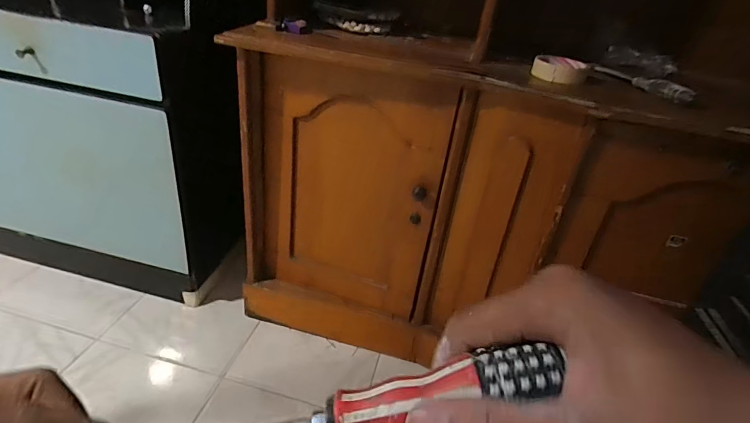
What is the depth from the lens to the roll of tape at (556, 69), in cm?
70.6
